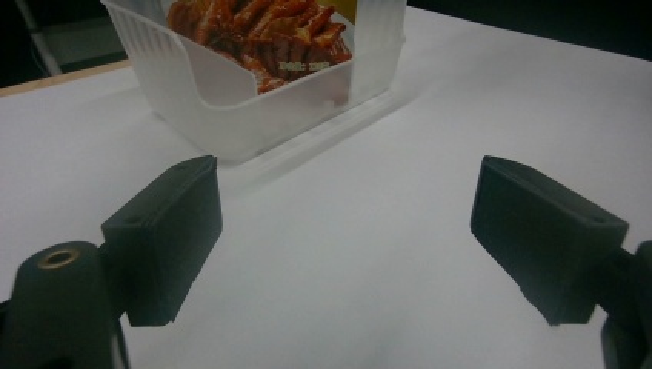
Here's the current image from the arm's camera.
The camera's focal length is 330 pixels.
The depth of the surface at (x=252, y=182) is 23.4 cm.
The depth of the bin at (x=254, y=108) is 22.6 cm.
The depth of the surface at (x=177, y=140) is 26.9 cm.
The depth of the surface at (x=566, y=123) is 32.5 cm.
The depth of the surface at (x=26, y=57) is 127.2 cm.
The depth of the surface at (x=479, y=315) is 16.4 cm.
